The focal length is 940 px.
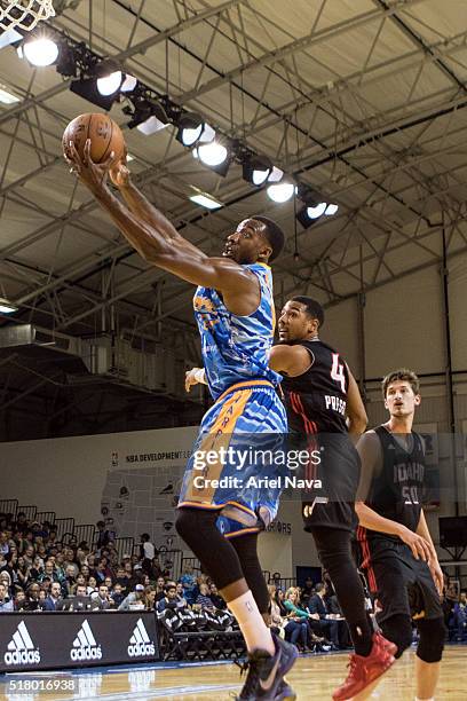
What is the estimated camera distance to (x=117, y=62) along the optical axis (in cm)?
1408

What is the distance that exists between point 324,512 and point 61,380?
23.4 meters

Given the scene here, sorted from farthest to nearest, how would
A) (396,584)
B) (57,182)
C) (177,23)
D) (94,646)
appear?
(57,182)
(177,23)
(94,646)
(396,584)

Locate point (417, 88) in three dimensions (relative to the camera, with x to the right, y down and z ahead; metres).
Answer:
(3.63, -5.17, 18.66)

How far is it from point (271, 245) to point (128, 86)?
10.1 meters

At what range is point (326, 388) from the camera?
4402 millimetres

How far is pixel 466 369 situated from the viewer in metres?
25.2

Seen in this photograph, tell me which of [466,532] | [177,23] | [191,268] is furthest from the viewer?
[466,532]

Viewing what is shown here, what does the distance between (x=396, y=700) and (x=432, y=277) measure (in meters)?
21.4

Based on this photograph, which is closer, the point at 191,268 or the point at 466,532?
the point at 191,268

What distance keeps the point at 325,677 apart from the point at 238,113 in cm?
1196

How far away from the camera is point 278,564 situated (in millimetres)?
23016

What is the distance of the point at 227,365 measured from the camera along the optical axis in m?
3.81

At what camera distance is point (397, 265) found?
26.5 m

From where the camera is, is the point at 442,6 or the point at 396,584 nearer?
the point at 396,584

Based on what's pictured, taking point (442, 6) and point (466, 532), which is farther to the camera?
point (466, 532)

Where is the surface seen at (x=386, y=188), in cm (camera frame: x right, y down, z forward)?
(382, -405, 2361)

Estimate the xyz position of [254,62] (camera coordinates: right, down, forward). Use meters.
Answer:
(0.35, -4.73, 15.51)

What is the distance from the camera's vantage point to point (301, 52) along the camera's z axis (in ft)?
54.2

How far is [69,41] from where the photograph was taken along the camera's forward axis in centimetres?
1374

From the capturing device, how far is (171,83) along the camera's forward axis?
16469mm

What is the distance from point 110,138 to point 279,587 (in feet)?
61.7

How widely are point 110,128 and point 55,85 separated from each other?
499 inches
